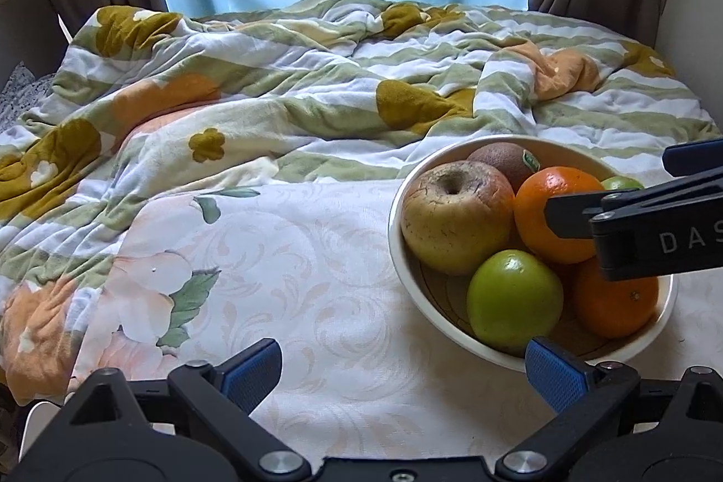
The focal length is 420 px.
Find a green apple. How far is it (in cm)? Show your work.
Position in the image: (514, 297)
Edge pixels: (481, 342), (543, 264)
Span in pixels = √((543 - 481)² + (342 - 264)²) = 100 px
True span ≈ 5.1 cm
Depth = focal length · true span / span in pixels = 420 · 5.1 / 100 = 21.4 cm
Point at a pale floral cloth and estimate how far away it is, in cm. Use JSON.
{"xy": [293, 283], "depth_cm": 26.9}
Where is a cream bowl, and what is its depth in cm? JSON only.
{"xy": [396, 250], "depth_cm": 24.1}
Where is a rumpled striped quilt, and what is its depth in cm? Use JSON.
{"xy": [320, 100], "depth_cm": 66.3}
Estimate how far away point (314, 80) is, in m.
0.724
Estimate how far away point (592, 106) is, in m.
0.740
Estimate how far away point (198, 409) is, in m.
0.074
